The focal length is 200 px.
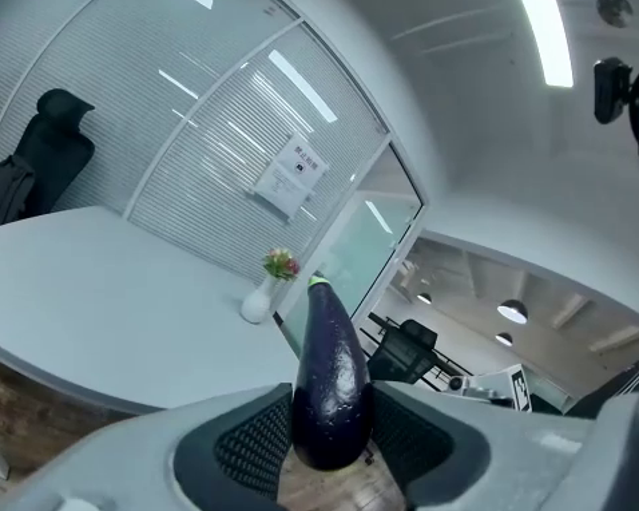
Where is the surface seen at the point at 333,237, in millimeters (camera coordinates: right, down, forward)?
(118, -155, 1718)

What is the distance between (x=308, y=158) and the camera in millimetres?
1365

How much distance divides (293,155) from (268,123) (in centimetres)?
26.1

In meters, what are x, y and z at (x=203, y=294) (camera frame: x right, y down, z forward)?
(-0.463, 0.145, 0.745)

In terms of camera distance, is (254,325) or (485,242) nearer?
(254,325)

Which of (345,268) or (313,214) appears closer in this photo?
(313,214)

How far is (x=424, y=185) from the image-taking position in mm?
2026

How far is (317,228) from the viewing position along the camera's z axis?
1561mm

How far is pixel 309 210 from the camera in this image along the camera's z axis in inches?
58.71

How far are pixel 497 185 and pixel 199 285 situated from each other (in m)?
2.914

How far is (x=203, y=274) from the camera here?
94.4cm

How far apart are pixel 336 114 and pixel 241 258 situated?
1249 millimetres

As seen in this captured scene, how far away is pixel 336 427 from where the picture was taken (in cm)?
8.5

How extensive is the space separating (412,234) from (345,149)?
1.241 metres

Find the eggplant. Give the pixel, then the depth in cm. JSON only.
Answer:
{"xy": [329, 372], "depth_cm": 10.3}

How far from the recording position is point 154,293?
537 mm

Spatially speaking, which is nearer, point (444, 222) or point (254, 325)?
point (254, 325)

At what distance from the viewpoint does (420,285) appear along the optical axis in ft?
18.361
